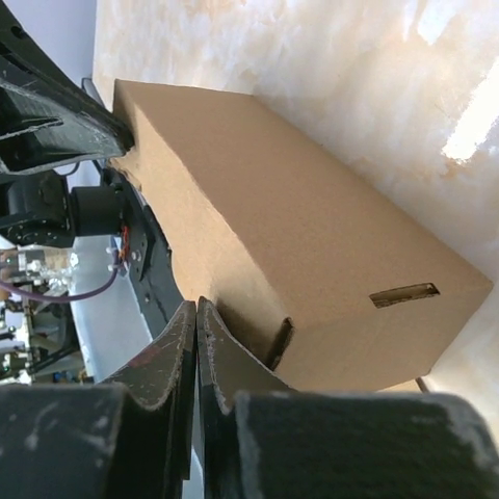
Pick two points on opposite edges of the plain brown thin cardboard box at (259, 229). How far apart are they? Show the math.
Physical size ≈ 17.6 cm
Edge pixels: (129, 126), (431, 365)
Size in pixels = sqrt((431 - 129)^2 + (365 - 126)^2) = 385 px
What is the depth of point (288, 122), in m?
0.232
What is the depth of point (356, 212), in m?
0.159
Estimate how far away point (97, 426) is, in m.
0.032
